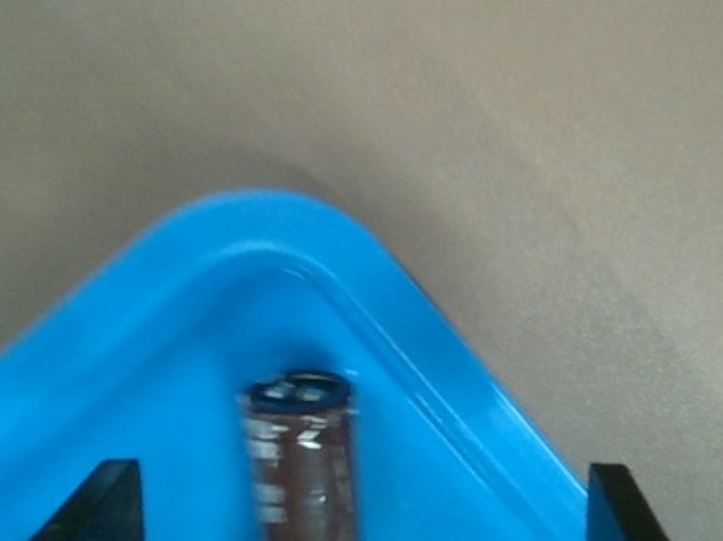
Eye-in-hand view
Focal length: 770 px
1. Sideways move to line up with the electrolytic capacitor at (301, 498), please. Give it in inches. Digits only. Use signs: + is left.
0.7
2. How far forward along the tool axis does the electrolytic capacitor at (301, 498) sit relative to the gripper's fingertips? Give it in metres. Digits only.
0.018
